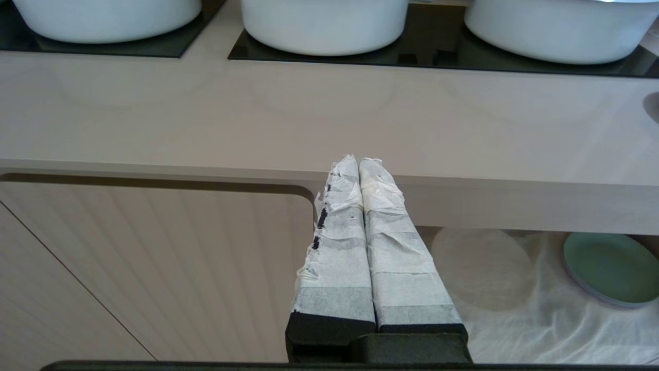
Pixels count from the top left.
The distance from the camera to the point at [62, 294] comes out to 58 cm.
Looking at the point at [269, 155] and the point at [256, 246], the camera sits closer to the point at [269, 155].
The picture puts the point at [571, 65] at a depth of 59 cm.
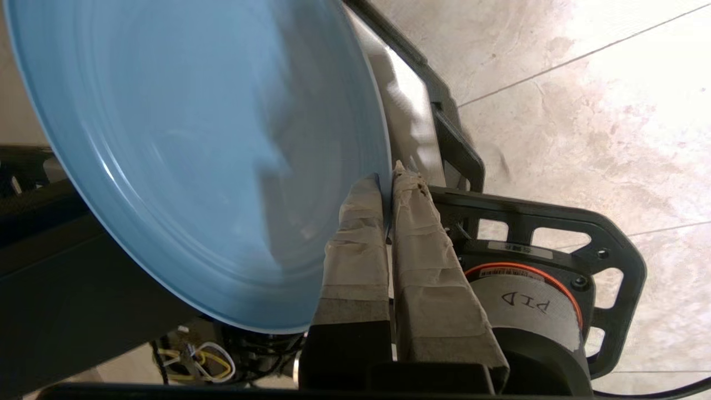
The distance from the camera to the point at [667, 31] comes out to 50 cm.
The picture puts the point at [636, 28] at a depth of 51 cm.
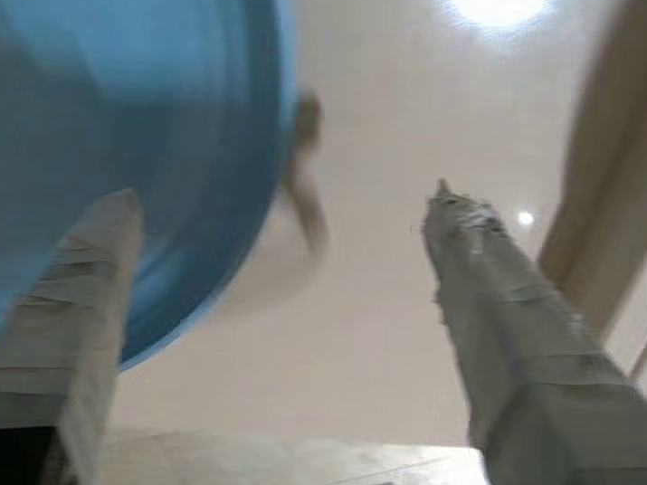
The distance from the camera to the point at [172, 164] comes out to 16 cm.
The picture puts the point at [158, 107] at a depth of 15 cm.
